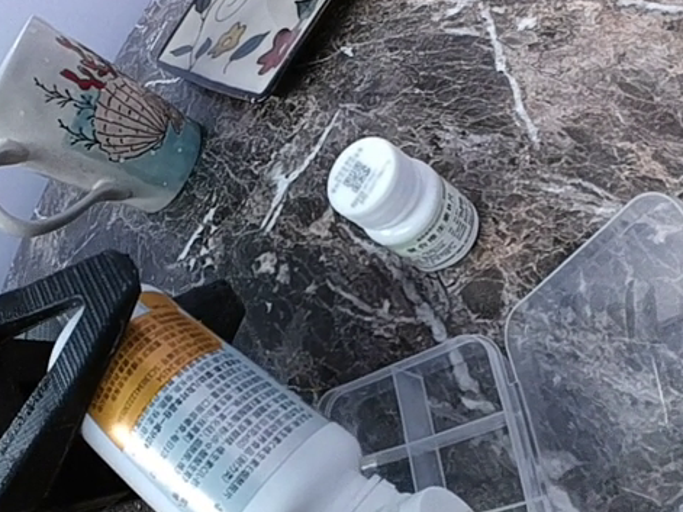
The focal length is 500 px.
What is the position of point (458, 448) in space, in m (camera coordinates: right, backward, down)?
(0.038, -0.146, 0.060)

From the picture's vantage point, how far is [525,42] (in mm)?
182

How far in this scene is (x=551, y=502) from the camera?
0.398ft

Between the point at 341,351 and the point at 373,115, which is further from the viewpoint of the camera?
the point at 373,115

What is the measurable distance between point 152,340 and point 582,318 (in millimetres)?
122

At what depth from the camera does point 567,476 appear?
4.79 inches

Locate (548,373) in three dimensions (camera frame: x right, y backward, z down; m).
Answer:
(0.062, -0.137, 0.034)

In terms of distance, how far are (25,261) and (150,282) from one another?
1.165 feet

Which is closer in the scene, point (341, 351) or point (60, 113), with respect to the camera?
point (341, 351)

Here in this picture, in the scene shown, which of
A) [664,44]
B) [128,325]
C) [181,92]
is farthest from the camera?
[181,92]

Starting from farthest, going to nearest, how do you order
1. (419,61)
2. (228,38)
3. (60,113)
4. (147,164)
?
1. (228,38)
2. (147,164)
3. (60,113)
4. (419,61)

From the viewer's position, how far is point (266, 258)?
0.23 meters

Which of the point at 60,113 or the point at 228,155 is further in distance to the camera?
the point at 228,155

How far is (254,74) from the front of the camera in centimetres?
27.6

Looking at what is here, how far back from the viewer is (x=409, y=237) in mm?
149

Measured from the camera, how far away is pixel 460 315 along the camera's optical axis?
6.41 inches

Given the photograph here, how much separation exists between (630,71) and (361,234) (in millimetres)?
123

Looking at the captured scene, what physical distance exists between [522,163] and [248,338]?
14.0 cm

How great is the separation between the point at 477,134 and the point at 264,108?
145 mm

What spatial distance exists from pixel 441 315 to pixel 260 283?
3.81 inches

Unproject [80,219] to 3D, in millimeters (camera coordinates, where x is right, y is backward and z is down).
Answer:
(-249, -430, -38)

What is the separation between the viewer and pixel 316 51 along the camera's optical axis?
270mm

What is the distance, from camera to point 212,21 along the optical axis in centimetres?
36.7
